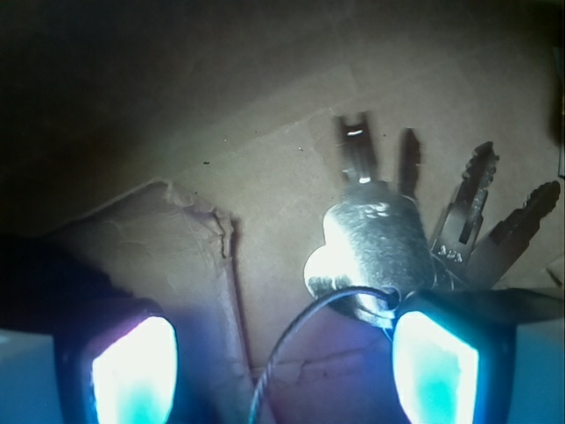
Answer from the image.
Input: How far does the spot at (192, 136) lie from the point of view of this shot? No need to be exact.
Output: 8cm
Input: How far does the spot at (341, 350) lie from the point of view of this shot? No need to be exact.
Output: 7cm
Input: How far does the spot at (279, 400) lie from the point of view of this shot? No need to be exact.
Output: 7cm
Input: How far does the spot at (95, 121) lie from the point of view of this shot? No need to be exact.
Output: 8cm
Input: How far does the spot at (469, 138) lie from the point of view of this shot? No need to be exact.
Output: 8cm
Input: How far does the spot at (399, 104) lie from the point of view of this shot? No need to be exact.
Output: 8cm
